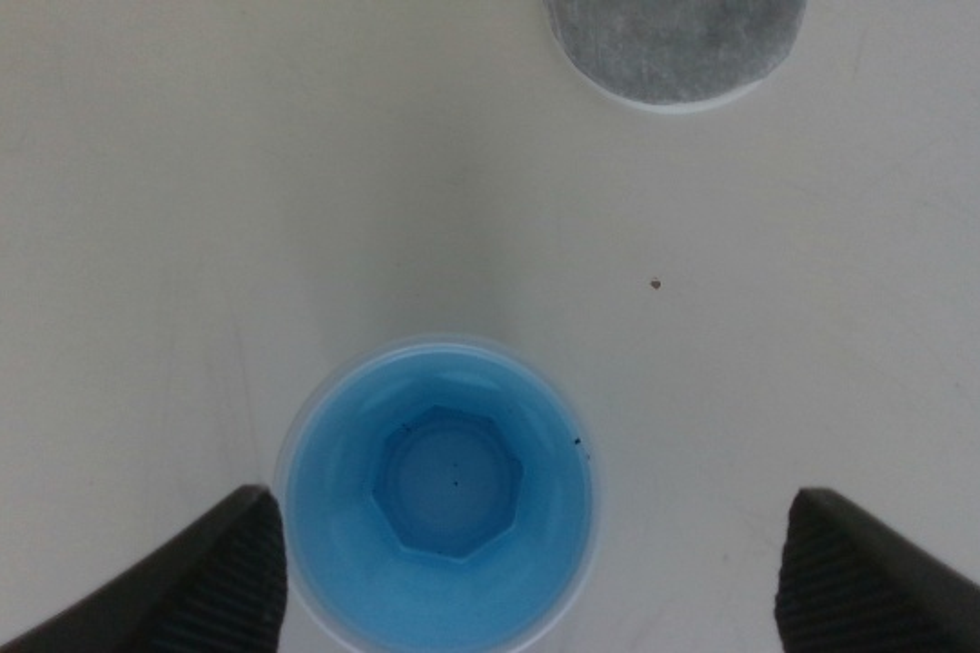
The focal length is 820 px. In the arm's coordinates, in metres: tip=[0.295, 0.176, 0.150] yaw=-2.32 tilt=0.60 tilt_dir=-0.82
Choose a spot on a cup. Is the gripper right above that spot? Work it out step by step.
Cup: pixel (440, 490)
Going straight down, the gripper lands at: (489, 546)
Error right in the image ≈ -0.015 m
Error up in the image ≈ 0.016 m
Image right, in the arm's axes = (cos(yaw), sin(yaw)) = (cos(-2.32), sin(-2.32)) = (-0.681, -0.732)
Image up, in the arm's axes = (-sin(yaw), cos(yaw)) = (0.732, -0.681)
Move = error right × image right + error up × image up = -0.015 × (-0.681, -0.732) + 0.016 × (0.732, -0.681) = (0.022, 0.000) m
Target = tip + move = (0.295, 0.176) + (0.022, 0.000) = (0.317, 0.176) m
Length of the move = √(0.022² + 0.000²) = 0.022 m
Lined up (within 0.02 m)? 0.022 ≥ 0.02, so no
